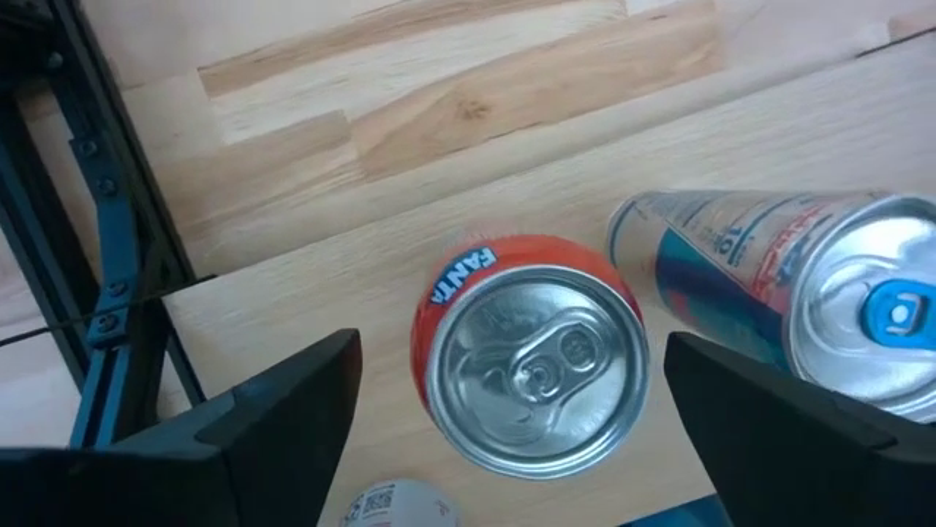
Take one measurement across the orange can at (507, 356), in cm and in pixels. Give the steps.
Actual size ≈ 5.8 cm
Endpoints: (410, 356), (647, 356)
Size in the image = 647 − 410 = 237 px
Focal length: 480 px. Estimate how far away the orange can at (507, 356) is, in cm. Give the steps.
Depth = focal length × actual size ÷ size in the image = 480 × 5.8 ÷ 237 = 11.7 cm
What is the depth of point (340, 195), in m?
0.269
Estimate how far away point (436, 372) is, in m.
0.112
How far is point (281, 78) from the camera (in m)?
0.259
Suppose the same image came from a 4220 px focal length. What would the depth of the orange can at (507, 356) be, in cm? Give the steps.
Depth = focal length × actual size ÷ size in the image = 4220 × 5.8 ÷ 237 = 103.3 cm
